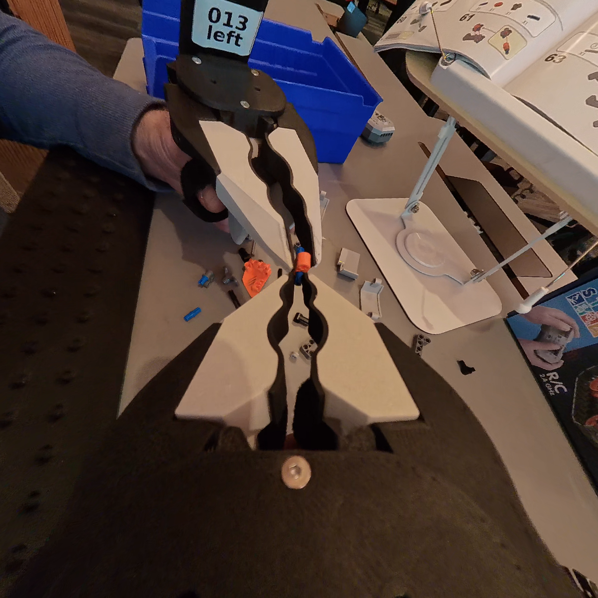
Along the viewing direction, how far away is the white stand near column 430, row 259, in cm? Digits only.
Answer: 34.5
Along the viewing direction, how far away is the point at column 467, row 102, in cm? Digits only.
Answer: 22.2
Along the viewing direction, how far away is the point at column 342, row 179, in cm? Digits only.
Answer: 40.9
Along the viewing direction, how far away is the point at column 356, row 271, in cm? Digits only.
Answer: 30.8
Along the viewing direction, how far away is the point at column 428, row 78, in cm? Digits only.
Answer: 24.9
